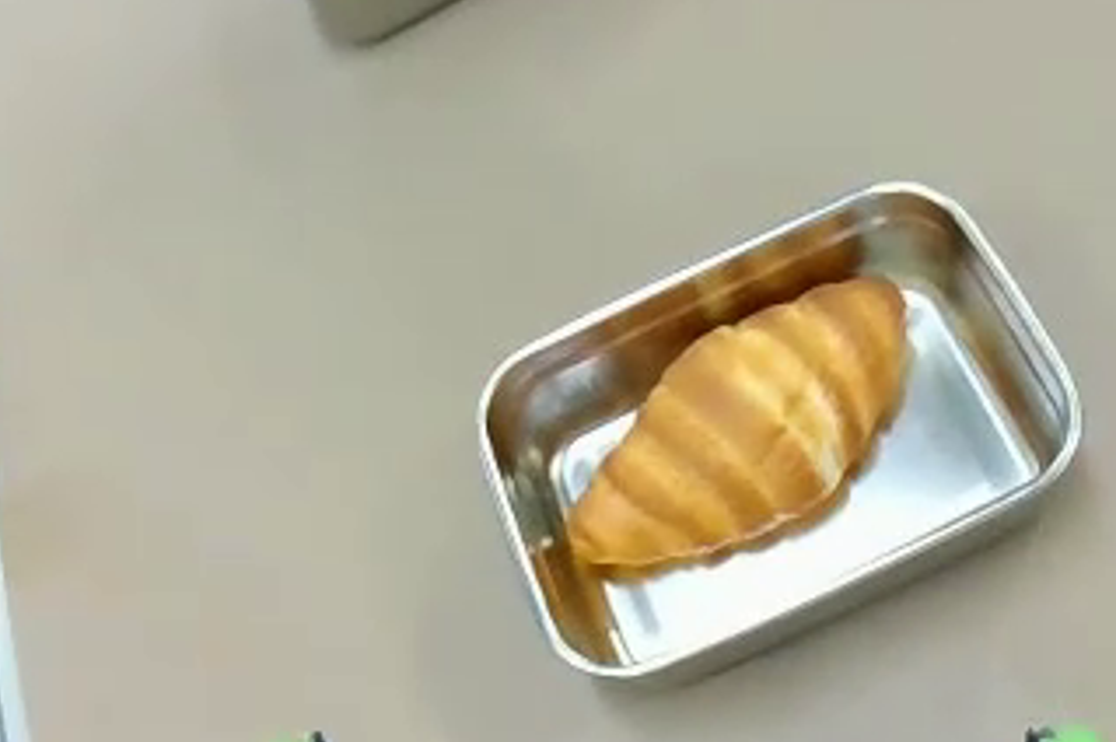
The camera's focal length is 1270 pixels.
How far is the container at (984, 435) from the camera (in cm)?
42.3
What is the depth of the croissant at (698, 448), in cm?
44.6
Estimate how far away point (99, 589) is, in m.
0.518
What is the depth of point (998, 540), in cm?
42.0
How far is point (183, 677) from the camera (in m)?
0.487
